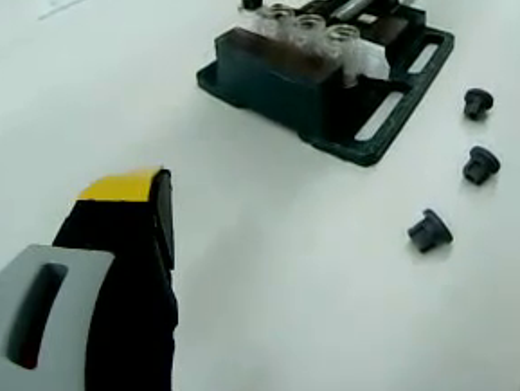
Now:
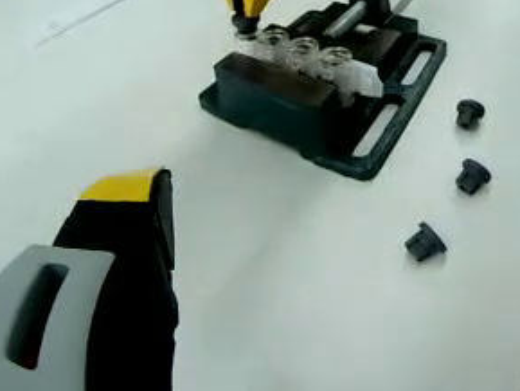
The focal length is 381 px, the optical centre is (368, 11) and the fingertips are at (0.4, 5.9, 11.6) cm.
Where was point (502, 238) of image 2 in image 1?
[509, 230]
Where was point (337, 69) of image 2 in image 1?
[343, 46]
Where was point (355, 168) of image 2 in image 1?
[357, 152]
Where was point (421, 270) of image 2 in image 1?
[424, 260]
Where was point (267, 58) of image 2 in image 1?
[270, 34]
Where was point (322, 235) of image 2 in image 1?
[322, 218]
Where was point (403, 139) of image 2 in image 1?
[408, 126]
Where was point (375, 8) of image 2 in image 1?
out of view
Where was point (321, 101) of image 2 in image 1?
[324, 79]
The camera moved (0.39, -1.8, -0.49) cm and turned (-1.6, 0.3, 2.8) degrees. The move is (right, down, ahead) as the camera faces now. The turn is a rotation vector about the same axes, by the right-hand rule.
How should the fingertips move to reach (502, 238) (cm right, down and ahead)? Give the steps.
Match in image 1: (509, 230)
Lens distortion: too large to triangulate
Estimated depth ≈ 15.6 cm
Right of the camera ≈ 6.7 cm
Down from the camera ≈ 11.2 cm
Offset = (right, down, depth) - fingertips = (6.7, 11.2, 15.6) - (0.4, 5.9, 11.6) = (6.3, 5.3, 4.0) cm
Would the fingertips close on that exact spot? no
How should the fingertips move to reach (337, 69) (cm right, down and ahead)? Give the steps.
Match in image 1: (343, 46)
Lens distortion: small
Corrected for the turn = (343, 46) rotated by (1.6, -0.3, -2.8) degrees = (343, 37)
Shift in y = 37 - 69 = -32 px
Pixels from centre = 37 - 11 = 26 px
Depth = (focal length * move down - pixels from centre * move ahead) / shift = (381 * (-1.8) - 26 * (-0.49)) / (-32) = (-685.8 - (-12.74)) / (-32) = -673.06 / (-32) = 21.0 cm
Right of the camera = (x - centre x) * depth / focal length = (337 - 368) * 21.0 / 381 = -1.7 cm
Down from the camera = (y - centre y) * depth / focal length = (69 - 11) * 21.0 / 381 = 3.2 cm
Offset = (right, down, depth) - fingertips = (-1.7, 3.2, 21.0) - (0.4, 5.9, 11.6) = (-2.1, -2.7, 9.4) cm
Would the fingertips close on that exact spot? no
